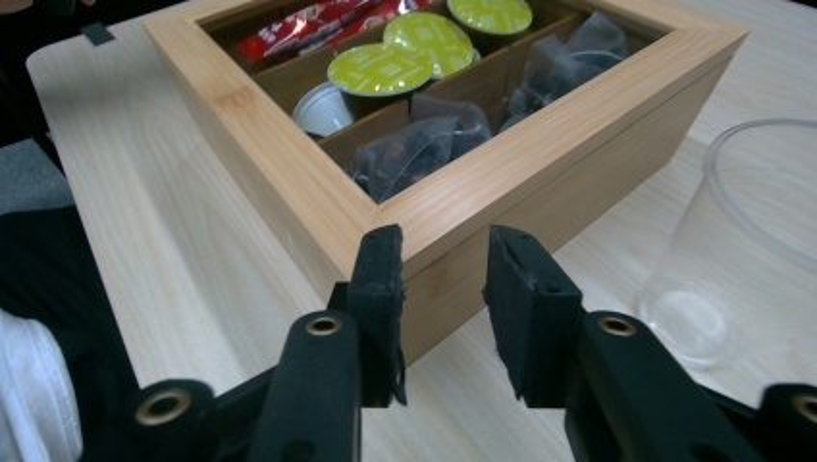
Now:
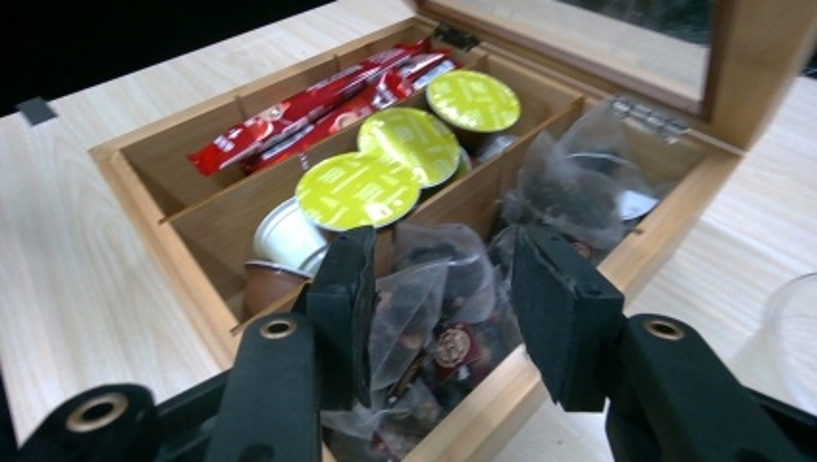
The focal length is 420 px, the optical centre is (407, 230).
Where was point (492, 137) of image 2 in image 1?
[503, 39]
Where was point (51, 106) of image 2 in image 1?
[109, 30]
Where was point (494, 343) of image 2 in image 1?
hidden
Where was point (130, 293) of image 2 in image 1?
[183, 176]
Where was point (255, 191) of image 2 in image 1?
[293, 75]
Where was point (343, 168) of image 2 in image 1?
[369, 53]
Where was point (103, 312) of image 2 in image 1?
[161, 190]
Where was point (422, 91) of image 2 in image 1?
[443, 0]
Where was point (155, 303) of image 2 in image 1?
[204, 184]
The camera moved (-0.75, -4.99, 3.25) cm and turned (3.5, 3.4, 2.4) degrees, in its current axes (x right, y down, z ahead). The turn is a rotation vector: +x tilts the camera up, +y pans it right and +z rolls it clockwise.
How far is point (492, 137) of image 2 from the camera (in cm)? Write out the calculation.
Same point in image 1: (503, 39)
Lens distortion: small
With the camera's turn undone = (503, 39) rotated by (-3.5, -3.4, -2.4) degrees = (468, 68)
Shift in y = 68 - 137 = -69 px
Pixels from centre = 68 - 230 = -162 px
Depth = (focal length * move down - pixels from centre * move ahead) / shift = (420 * (-4.99) - (-162) * 3.25) / (-69) = (-2095.8 - (-526.5)) / (-69) = -1569.3 / (-69) = 22.7 cm
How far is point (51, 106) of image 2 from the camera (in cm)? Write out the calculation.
Same point in image 1: (109, 30)
Lens distortion: small
With the camera's turn undone = (109, 30) rotated by (-3.5, -3.4, -2.4) degrees = (71, 66)
Shift in y = 66 - 106 = -40 px
Pixels from centre = 66 - 230 = -164 px
Depth = (focal length * move down - pixels from centre * move ahead) / shift = (420 * (-4.99) - (-164) * 3.25) / (-40) = (-2095.8 - (-533)) / (-40) = -1562.8 / (-40) = 39.1 cm
